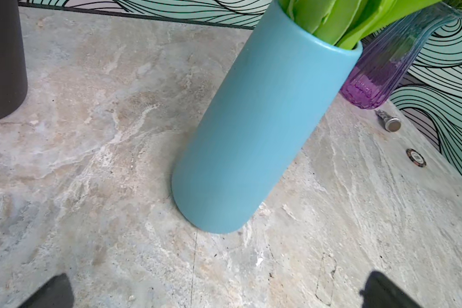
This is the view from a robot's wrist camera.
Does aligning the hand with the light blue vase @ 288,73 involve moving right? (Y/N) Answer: Y
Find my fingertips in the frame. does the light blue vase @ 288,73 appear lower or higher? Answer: higher
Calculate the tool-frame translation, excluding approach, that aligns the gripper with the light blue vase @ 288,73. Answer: right by 4.8 cm, up by 2.1 cm
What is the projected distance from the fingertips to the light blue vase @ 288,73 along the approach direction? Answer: about 12.7 cm
